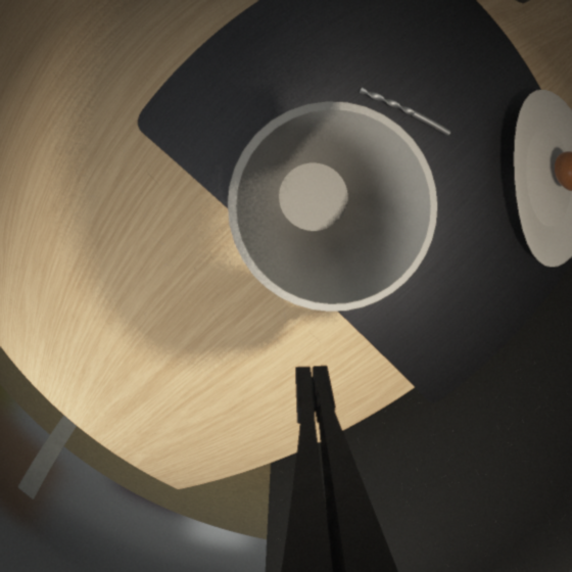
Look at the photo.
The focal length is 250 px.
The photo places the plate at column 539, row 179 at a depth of 5.8 inches.
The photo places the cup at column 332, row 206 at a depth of 6.7 inches.
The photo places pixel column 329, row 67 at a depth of 5.2 inches.
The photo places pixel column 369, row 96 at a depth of 5.5 inches.
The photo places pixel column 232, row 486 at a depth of 78.5 inches.
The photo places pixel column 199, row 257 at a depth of 7.5 inches.
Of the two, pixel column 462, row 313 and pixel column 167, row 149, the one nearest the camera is pixel column 167, row 149.
